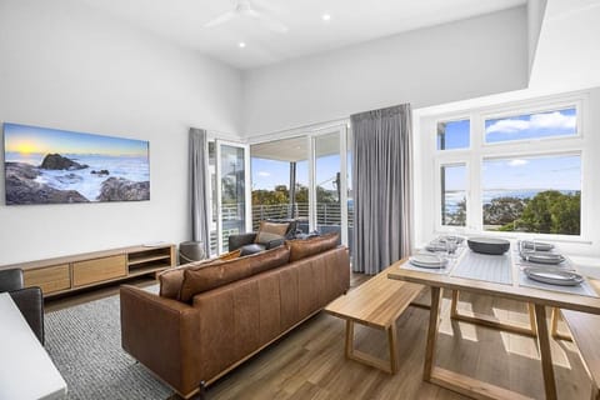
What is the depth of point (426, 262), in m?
1.952
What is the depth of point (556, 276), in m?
1.555
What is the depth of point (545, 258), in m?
1.926
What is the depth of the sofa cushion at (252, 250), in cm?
373.2
